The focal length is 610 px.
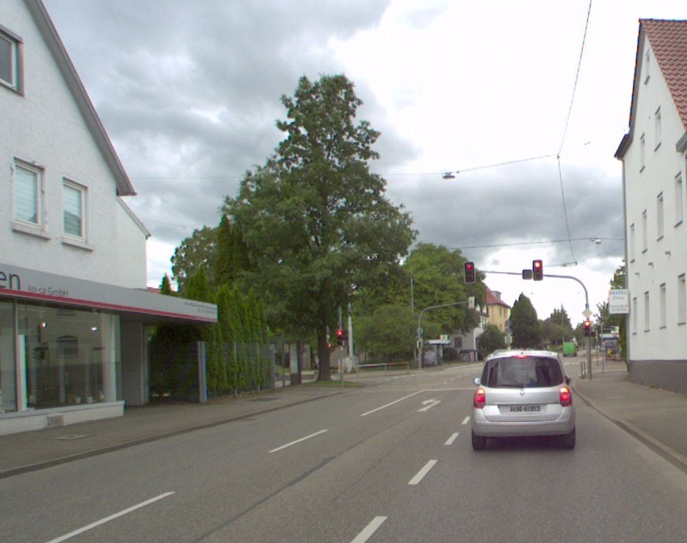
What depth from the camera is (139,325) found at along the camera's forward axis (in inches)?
954

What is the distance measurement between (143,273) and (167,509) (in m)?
37.4

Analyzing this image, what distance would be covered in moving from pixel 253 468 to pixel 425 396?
14.3 meters

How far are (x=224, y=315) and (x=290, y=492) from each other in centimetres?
1910

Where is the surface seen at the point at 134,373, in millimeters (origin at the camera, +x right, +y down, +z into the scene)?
(-6676, 3592, 24035)

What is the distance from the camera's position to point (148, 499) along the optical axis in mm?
7742

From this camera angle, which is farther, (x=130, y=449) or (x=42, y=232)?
(x=42, y=232)

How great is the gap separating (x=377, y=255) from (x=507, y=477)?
30080mm

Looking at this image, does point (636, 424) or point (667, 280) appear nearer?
point (636, 424)

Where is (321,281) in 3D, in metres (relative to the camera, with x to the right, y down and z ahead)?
(-0.78, 0.54, 32.70)

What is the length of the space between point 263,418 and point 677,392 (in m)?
12.0

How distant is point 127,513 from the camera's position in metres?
7.00

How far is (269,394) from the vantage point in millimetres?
28029

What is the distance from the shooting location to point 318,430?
13.9 metres

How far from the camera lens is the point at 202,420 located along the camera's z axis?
17.5 meters

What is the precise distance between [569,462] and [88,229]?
585 inches

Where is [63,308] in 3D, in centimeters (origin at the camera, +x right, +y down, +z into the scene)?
(-647, 104, 1810)

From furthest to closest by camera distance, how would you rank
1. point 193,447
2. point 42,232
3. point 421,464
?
point 42,232, point 193,447, point 421,464

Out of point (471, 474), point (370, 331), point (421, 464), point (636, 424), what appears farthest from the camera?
point (370, 331)

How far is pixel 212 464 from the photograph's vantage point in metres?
10.1

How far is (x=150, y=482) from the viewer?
8.96 m

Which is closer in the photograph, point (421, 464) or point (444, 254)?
point (421, 464)

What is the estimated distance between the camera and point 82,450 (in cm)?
1283
